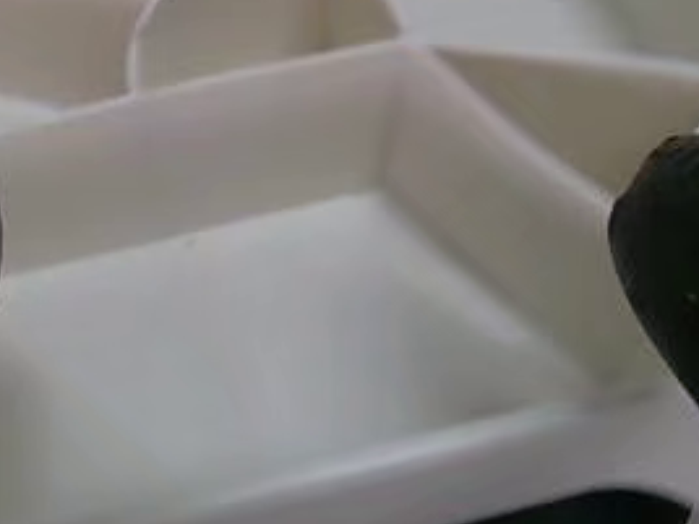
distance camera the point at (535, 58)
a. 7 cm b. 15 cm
b
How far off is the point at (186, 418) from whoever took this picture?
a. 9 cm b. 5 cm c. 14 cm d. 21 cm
c
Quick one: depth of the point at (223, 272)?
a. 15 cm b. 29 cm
a
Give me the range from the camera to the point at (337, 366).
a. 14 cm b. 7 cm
a
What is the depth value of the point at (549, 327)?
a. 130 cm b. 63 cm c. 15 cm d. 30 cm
c
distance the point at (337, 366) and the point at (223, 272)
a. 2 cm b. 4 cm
a
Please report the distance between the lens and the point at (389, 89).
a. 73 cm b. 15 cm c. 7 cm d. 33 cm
b
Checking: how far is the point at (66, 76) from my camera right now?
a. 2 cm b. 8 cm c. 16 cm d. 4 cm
c
